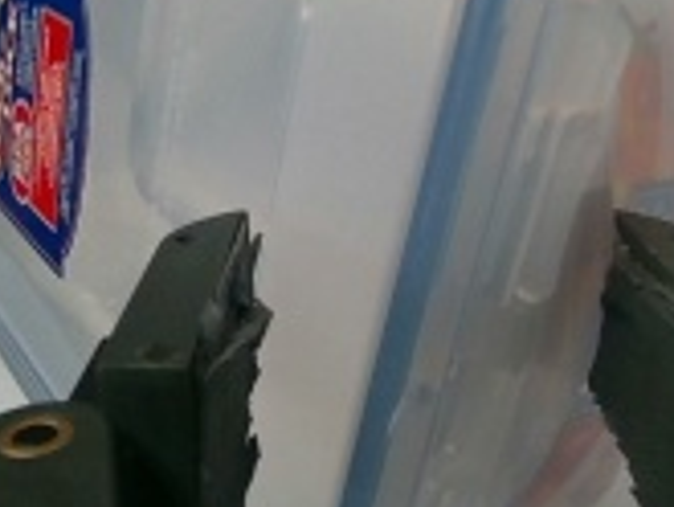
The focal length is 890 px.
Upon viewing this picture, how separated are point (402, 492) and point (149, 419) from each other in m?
0.034

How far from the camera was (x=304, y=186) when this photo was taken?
0.335ft

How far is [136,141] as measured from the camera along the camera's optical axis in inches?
6.31

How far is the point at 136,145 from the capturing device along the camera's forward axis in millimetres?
160

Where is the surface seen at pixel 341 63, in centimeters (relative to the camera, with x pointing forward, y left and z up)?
(9.5, 0.0, 2.0)

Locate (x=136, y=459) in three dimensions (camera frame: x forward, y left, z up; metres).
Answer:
(0.069, 0.015, -0.016)

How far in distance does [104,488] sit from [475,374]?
0.046 metres

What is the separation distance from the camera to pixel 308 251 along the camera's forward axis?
0.333ft

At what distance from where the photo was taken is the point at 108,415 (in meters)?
0.068

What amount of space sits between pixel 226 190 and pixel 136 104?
4.3cm

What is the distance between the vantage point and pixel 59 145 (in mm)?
186

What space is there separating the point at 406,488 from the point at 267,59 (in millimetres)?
54

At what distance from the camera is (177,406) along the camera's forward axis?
6.8 cm

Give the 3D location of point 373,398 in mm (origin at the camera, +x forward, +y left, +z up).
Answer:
(90, -4, -15)

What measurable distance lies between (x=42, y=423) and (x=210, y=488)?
0.015 m

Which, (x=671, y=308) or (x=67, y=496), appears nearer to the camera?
(x=67, y=496)

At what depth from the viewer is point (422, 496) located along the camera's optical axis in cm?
9.5

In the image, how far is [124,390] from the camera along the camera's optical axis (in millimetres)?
68

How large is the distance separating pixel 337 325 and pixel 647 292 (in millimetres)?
32
